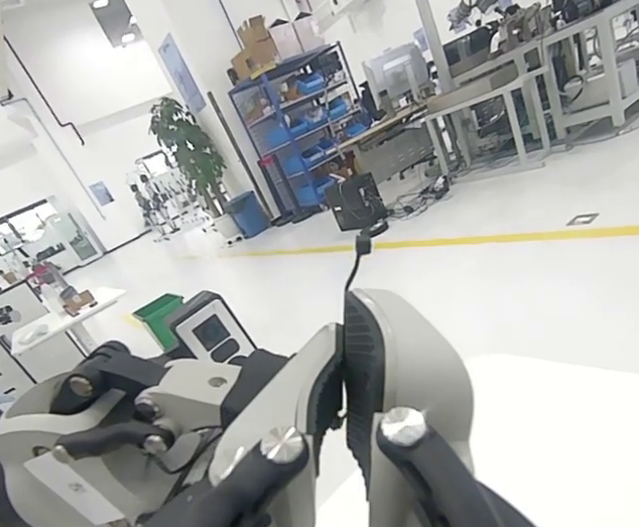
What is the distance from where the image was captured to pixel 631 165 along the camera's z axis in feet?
8.594

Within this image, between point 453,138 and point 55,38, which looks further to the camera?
point 55,38

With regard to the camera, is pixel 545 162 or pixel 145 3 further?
pixel 145 3

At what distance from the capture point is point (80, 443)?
0.540 ft

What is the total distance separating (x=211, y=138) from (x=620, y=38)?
3.664 metres

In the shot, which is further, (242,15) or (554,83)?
(242,15)

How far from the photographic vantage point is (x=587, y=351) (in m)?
1.434

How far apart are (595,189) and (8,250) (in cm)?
601.6

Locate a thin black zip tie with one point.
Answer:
(358, 263)

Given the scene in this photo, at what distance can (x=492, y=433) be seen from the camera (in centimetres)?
40.8

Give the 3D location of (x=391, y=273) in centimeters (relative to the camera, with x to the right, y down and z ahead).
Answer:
(44.7, 8.8, 274.1)

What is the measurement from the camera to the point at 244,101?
4.414 meters

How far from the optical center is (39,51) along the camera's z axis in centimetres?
610.4

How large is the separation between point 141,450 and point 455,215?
10.678 ft

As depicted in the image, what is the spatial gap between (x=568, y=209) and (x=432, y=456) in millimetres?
2781

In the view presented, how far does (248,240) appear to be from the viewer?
508.5 centimetres

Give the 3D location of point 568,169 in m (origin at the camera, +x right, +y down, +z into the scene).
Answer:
(1.682, -0.601, 3.024)

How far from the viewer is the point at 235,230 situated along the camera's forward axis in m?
5.260
